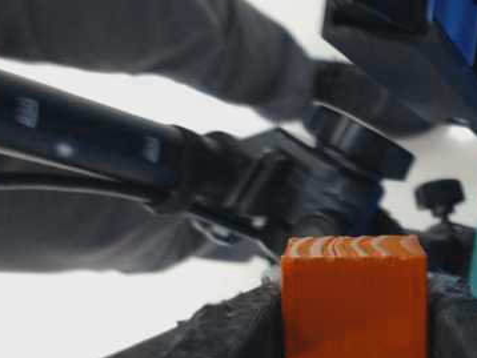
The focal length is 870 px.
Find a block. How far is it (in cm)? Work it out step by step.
Position in the image: (356, 305)
Edges: (283, 319), (426, 317)
Size in the image = sqrt((426 - 283)**2 + (319 - 317)**2) = 143 px
Real size ~ 2.4 cm
Distance = focal length * real size / size in the image = 870 * 2.4 / 143 = 14.6 cm
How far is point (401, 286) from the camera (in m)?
0.14
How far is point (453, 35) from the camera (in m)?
0.22
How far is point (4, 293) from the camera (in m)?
1.40
